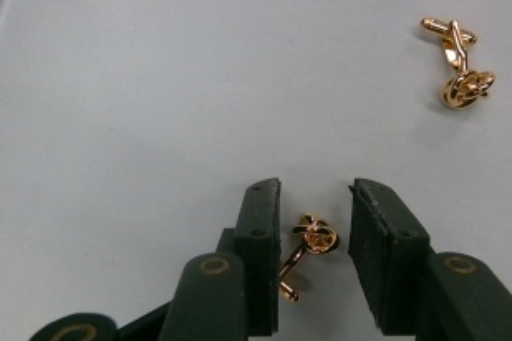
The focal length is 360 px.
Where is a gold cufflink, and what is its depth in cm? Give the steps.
Position in the image: (468, 86)
Opposite edges: (450, 22), (472, 102)
Size in the image = √((472 − 450)² + (102 − 22)²) = 83 px
Real size ≈ 2.4 cm
Distance from the camera = focal length × real size / size in the image = 360 × 2.4 / 83 = 10.4 cm
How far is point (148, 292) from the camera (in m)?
0.112
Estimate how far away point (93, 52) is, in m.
0.110
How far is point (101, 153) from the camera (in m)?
0.111
